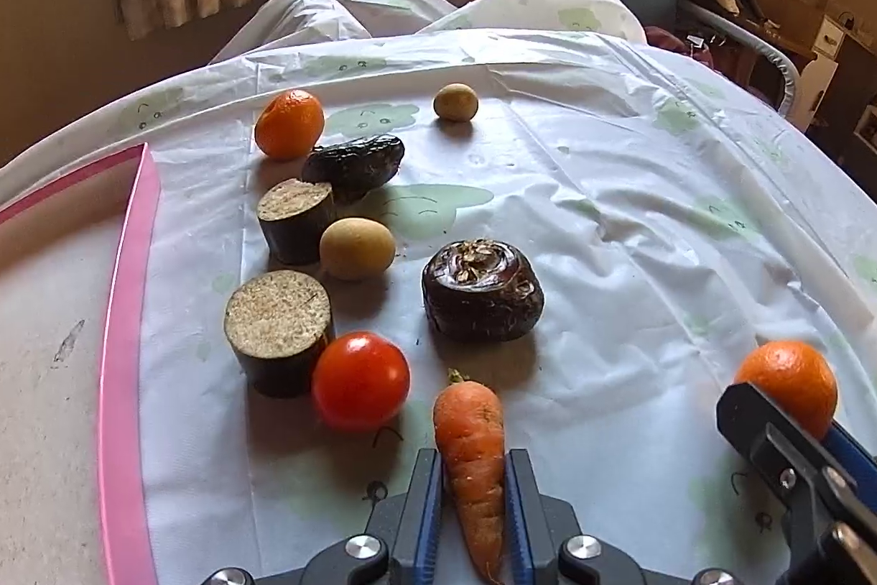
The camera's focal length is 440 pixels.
> If the orange at (786, 370) swapped spots with whatever lies at the centre of the frame, would the orange at (786, 370) head right or left?
Left
> If the box drawn around the red tomato at (359, 387) is expanded until it covers the orange at (786, 370) too, which vertical edge of the box stays where it was, the left or right one?
Left
